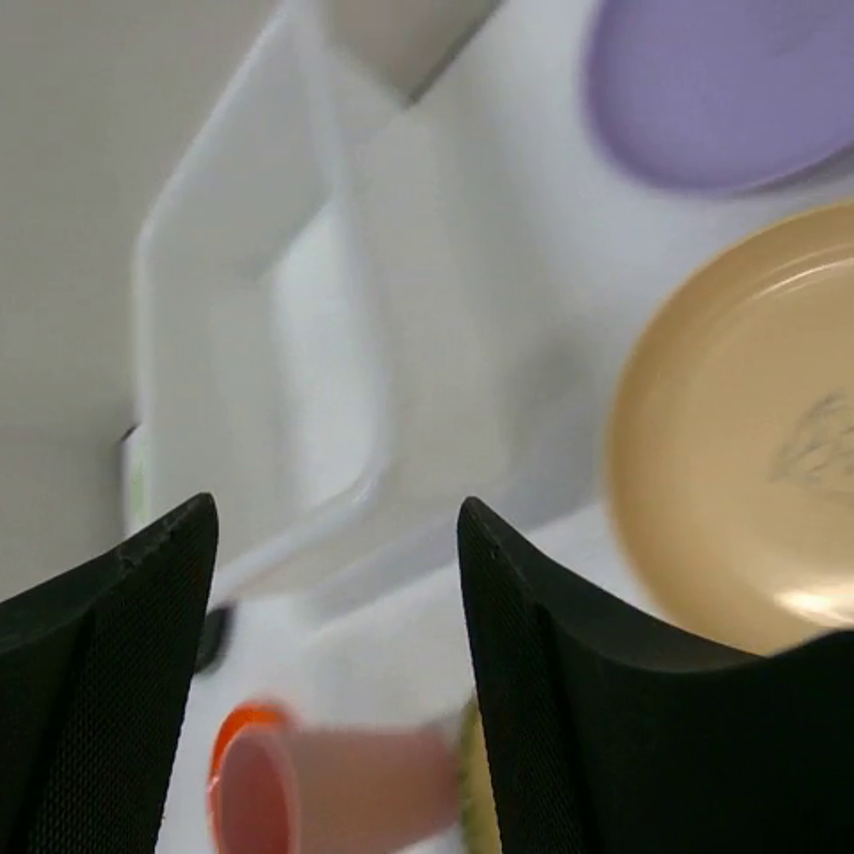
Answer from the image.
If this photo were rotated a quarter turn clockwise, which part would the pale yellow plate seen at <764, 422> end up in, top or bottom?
bottom
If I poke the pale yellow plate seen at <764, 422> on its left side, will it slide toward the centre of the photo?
no
